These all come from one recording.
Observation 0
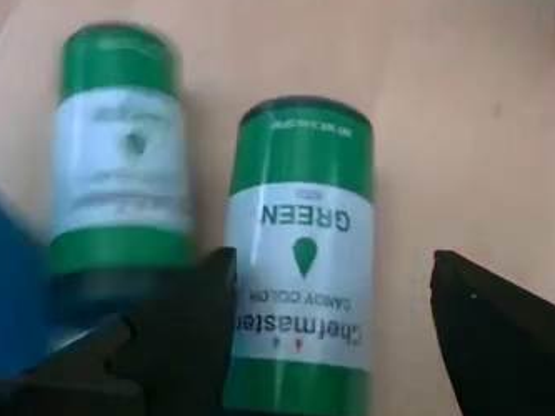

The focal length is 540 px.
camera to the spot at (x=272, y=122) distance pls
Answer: That's 11.0 cm.
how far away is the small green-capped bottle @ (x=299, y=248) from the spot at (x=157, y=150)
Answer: About 4.0 cm, straight-line.
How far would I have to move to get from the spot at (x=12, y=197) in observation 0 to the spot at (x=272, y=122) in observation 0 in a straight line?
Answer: My estimate is 8.6 cm.
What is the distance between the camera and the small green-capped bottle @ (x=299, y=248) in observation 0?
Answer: That's 10.2 cm.
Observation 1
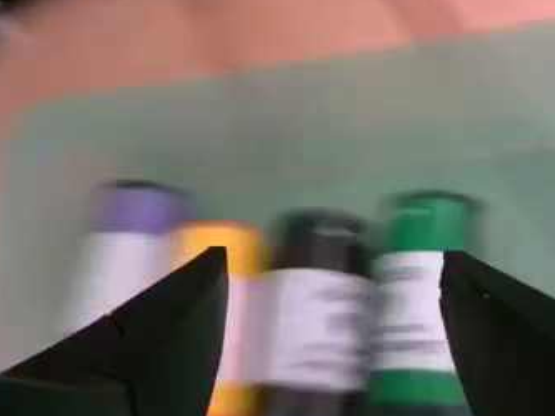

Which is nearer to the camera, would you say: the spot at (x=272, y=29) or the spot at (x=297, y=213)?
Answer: The spot at (x=297, y=213), by the look of it.
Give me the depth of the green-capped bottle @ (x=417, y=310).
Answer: 16.9 cm, roughly.
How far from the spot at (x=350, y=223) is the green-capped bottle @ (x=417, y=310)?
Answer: 3.8 cm
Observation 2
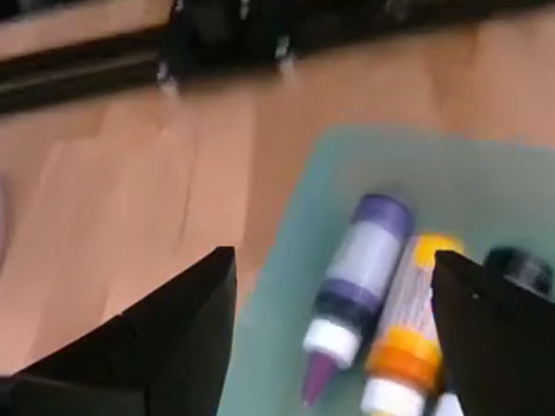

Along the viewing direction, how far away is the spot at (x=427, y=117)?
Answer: The depth is 38.5 cm.
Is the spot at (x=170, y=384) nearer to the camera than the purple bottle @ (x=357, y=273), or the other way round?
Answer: the spot at (x=170, y=384)
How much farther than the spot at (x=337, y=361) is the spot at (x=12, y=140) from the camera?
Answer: Around 22.9 cm, I think.
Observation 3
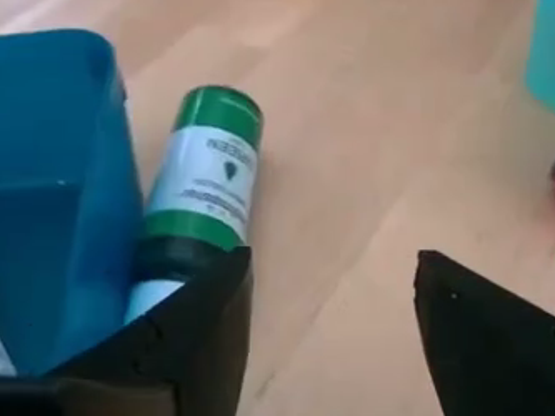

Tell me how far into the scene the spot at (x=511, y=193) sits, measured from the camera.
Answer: 21.4 cm.
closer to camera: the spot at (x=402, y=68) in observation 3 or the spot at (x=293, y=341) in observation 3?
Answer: Closer: the spot at (x=293, y=341) in observation 3
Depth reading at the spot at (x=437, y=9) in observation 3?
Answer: That's 28.6 cm.
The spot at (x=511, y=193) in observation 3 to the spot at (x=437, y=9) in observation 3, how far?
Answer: Close to 12.5 cm.
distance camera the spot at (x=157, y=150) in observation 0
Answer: Estimated at 11.8 cm.
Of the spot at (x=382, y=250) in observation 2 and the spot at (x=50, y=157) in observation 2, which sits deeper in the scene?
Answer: The spot at (x=50, y=157) in observation 2 is further away.
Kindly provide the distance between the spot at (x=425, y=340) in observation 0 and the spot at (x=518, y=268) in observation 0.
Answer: Approximately 2.7 cm.
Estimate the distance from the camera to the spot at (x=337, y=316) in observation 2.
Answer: It's about 27.6 cm away.
